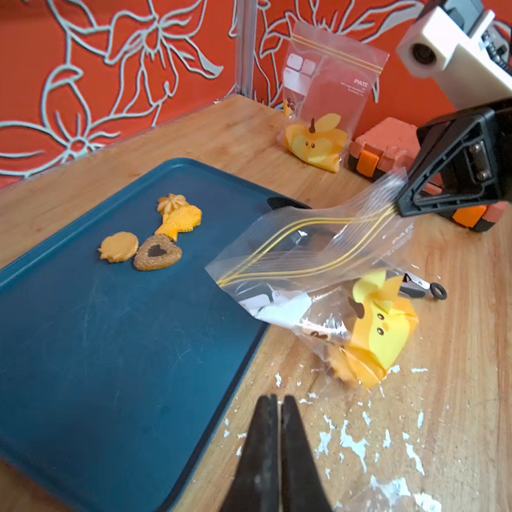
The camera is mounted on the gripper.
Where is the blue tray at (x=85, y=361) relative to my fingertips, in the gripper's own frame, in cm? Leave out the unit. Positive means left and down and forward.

[17.3, 11.2, 12.3]

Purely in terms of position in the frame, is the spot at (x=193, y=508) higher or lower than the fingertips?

lower

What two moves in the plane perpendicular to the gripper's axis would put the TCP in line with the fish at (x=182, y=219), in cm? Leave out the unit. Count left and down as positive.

[12.6, 5.0]

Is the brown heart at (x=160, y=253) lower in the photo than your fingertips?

no

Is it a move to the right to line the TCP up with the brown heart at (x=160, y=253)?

no

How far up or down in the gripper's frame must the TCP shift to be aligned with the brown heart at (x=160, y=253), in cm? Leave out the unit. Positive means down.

6.9

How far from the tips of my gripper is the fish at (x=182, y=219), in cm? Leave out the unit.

31.6

